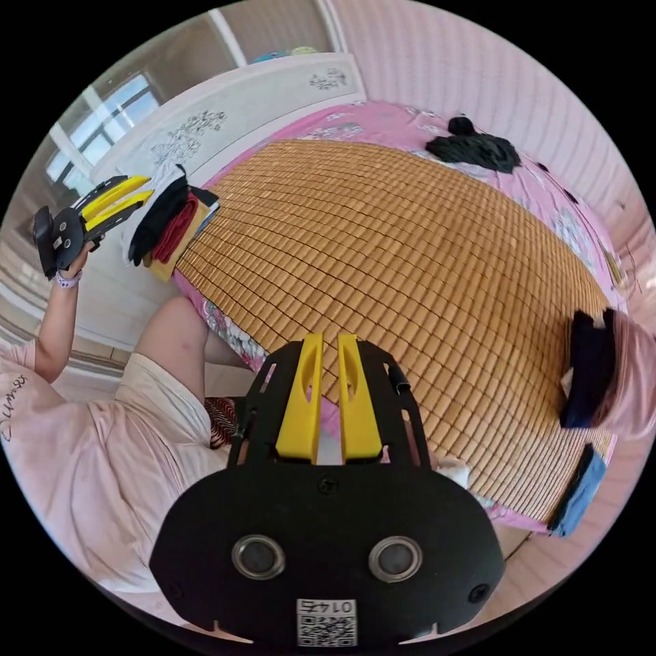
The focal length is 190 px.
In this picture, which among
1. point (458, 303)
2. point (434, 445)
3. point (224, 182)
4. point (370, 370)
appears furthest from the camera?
point (224, 182)

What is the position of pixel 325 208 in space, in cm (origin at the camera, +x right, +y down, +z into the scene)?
(-0.8, -31.8, 42.2)

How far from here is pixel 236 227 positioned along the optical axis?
0.468m

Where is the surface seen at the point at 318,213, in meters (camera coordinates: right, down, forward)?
(-0.027, -0.301, 0.421)

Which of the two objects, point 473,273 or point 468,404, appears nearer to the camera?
point 468,404

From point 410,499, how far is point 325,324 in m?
0.307

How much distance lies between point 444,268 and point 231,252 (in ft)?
1.661

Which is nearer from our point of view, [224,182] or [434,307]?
[434,307]

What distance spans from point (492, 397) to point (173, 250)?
886 millimetres

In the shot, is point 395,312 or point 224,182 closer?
point 395,312

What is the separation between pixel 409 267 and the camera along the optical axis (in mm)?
342

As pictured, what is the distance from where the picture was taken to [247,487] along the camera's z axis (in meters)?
0.041

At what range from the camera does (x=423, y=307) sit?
12.42 inches

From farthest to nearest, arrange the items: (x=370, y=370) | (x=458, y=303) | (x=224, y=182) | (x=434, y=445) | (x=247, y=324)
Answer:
1. (x=224, y=182)
2. (x=247, y=324)
3. (x=458, y=303)
4. (x=434, y=445)
5. (x=370, y=370)

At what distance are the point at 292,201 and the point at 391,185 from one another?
279 mm

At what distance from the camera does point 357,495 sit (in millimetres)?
41

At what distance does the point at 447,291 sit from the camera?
0.315 metres

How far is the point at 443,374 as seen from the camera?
27.9 cm

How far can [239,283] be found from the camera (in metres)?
0.401

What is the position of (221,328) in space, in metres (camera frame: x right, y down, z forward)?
(-0.248, -0.015, 0.403)

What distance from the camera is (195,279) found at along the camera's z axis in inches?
17.62

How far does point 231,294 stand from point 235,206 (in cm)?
36.4

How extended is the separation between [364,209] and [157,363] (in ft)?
1.942
